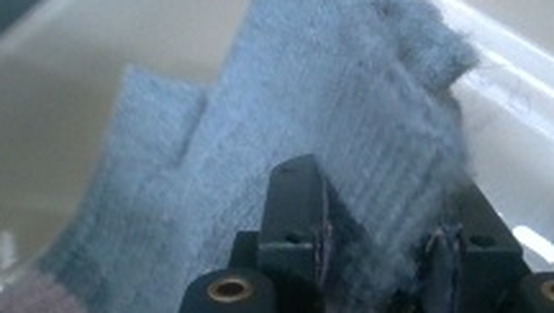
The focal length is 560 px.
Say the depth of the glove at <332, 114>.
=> 9.9 cm
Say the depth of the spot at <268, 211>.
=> 8.2 cm
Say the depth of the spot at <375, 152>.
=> 9.2 cm
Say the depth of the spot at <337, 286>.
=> 9.1 cm
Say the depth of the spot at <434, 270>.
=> 8.2 cm
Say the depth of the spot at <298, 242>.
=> 7.4 cm
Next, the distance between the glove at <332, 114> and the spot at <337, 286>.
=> 3.0 cm
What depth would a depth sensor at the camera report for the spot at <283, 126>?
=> 10.8 cm
